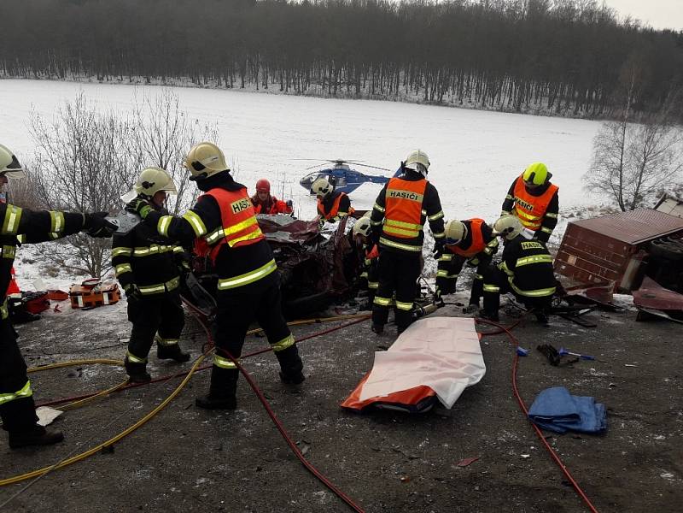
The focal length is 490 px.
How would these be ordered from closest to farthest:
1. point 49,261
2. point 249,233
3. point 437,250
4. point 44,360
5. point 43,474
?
1. point 43,474
2. point 249,233
3. point 44,360
4. point 437,250
5. point 49,261

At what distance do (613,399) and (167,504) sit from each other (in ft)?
11.2

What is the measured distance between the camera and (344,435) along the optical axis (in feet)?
11.4

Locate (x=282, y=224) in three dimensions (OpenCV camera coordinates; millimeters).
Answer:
(-763, -412, 6355)

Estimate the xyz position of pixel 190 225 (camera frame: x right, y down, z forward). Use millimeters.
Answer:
(-1045, -216, 3426)

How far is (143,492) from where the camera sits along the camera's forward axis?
114 inches

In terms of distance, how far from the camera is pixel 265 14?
74625 mm

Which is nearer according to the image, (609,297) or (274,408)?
(274,408)

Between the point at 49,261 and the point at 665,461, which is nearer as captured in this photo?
the point at 665,461

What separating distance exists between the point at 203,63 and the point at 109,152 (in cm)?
6008

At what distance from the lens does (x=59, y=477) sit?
3.00 metres

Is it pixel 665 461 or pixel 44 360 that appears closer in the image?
pixel 665 461

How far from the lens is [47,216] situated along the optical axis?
10.5ft

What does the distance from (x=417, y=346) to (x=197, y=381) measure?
6.35 ft

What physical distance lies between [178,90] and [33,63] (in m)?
25.8

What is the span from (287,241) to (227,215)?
7.70ft

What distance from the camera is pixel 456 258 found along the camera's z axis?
632 cm

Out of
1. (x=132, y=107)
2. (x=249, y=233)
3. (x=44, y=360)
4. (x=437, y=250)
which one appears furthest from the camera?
(x=132, y=107)

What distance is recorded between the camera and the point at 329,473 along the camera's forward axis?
10.1 feet

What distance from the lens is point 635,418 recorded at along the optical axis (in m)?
3.71

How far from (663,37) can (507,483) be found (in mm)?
85782

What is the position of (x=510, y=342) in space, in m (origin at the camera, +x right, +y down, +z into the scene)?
(1.76, 0.89, 5.15)

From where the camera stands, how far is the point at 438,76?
64812mm
